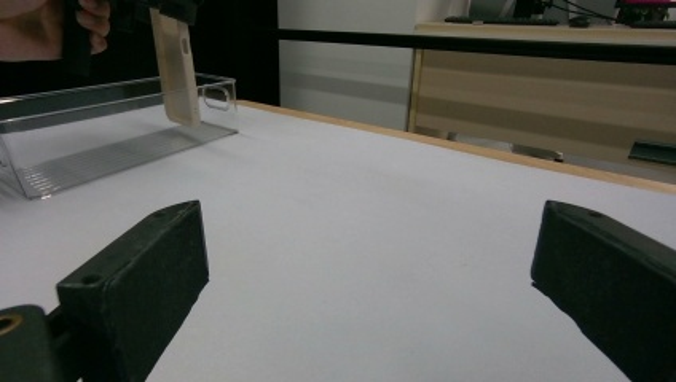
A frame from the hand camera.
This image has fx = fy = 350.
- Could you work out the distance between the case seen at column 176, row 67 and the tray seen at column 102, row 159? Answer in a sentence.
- It's about 0.147 m.
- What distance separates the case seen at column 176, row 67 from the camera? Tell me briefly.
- About 0.431 m from the camera.
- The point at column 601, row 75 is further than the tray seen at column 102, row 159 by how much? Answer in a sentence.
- My estimate is 0.796 m.
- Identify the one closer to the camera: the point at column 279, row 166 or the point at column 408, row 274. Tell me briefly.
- The point at column 408, row 274, I think.
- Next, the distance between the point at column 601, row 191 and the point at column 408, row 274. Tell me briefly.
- Close to 0.249 m.
